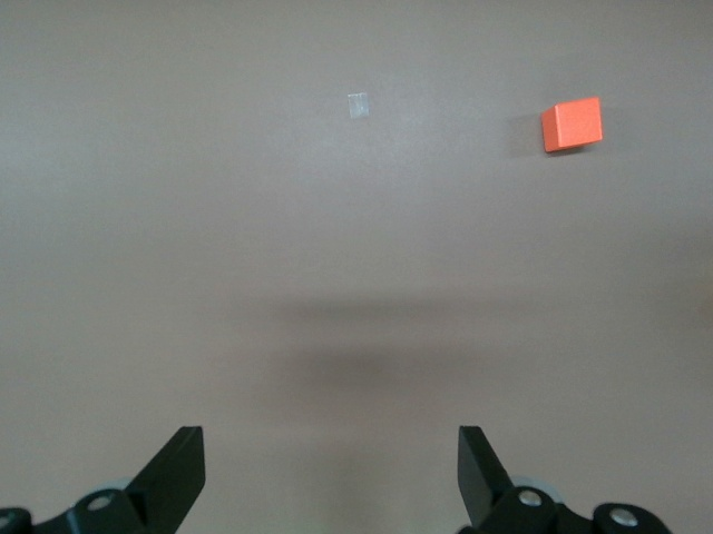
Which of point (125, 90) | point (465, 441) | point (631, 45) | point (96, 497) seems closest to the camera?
point (96, 497)

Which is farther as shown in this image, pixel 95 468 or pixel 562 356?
pixel 95 468

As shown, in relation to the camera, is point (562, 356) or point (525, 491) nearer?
point (525, 491)

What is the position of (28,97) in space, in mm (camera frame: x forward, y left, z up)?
(574, 444, 234)

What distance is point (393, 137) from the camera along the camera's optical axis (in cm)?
54.8

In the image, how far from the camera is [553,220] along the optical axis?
1.809 ft

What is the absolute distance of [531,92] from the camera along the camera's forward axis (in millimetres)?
527

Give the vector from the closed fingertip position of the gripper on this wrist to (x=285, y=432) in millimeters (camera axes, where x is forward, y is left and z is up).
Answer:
(465, 98, -172)

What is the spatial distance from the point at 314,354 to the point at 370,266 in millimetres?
148

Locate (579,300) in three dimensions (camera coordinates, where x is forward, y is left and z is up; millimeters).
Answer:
(566, -289, -38)

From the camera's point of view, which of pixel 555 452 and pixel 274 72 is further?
pixel 555 452

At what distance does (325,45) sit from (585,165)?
0.358 meters

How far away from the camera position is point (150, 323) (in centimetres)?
61.6

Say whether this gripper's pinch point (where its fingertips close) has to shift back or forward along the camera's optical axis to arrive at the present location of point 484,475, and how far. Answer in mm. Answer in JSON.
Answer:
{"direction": "back", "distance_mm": 48}

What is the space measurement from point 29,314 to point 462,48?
705 mm

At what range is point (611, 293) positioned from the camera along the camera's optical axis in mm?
561

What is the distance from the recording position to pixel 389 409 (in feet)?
2.004

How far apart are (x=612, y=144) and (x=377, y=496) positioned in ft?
1.900

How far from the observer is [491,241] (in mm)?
561

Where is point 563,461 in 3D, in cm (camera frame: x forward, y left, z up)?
(60.4, -28.7, -26.8)

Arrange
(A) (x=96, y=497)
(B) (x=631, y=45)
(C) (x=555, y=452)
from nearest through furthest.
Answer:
(A) (x=96, y=497) < (B) (x=631, y=45) < (C) (x=555, y=452)

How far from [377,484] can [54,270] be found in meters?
0.561

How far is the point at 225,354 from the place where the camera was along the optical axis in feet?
2.019

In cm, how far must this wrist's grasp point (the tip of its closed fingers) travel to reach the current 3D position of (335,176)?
44.0

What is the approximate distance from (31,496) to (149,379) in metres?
0.292

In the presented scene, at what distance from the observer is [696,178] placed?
53.0cm

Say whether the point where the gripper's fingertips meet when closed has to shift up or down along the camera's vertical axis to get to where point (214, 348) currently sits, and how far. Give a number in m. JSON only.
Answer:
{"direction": "down", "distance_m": 0.048}
